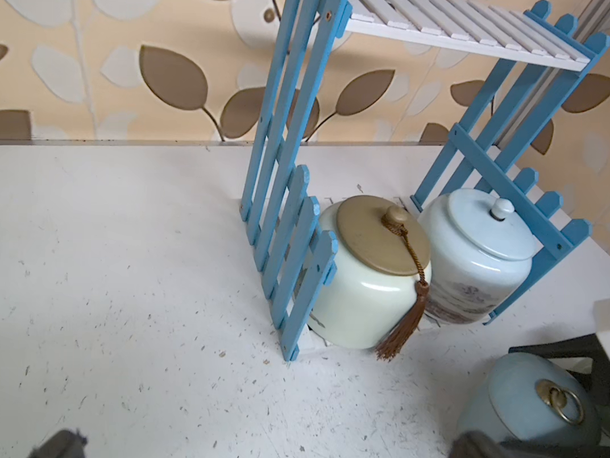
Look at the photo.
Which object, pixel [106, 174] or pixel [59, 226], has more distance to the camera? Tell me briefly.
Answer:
Pixel [106, 174].
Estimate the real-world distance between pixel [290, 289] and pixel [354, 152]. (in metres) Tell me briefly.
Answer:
Just about 0.391 m.
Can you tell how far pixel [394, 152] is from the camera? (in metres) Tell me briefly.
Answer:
0.744 m, roughly.
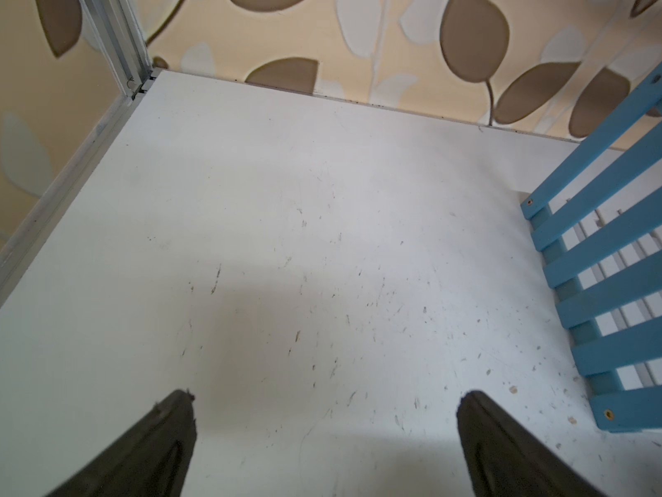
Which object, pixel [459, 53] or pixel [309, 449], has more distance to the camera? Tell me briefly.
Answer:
Pixel [459, 53].
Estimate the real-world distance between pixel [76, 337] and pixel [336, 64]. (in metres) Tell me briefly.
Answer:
Just about 0.383 m.
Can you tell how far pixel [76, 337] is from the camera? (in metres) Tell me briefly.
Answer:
0.185 m, roughly.
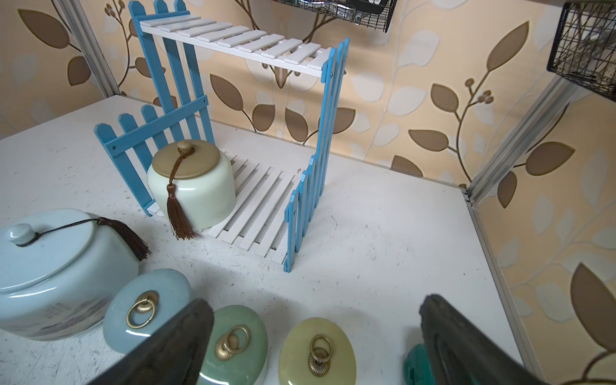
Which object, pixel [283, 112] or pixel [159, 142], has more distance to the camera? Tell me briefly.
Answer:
Pixel [283, 112].
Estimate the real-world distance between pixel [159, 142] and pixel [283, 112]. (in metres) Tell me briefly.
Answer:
Just about 0.325 m.
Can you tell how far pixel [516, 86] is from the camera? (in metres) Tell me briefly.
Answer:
0.459 m, roughly.
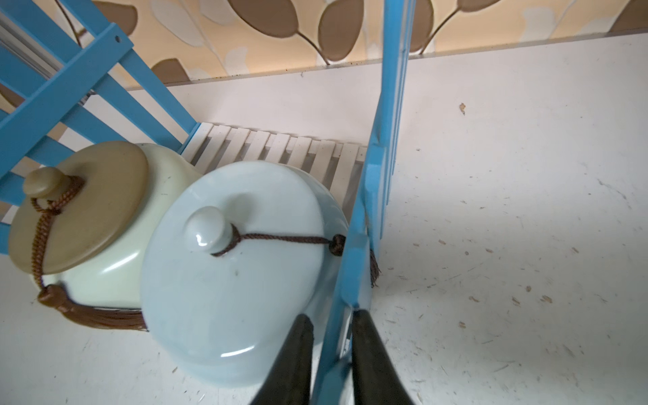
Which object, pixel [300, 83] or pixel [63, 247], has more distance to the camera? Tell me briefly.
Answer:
Pixel [300, 83].
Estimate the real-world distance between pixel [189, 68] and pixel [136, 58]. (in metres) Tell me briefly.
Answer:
Just about 0.168 m.
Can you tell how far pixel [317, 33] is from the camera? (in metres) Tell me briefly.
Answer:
0.353 m, roughly.
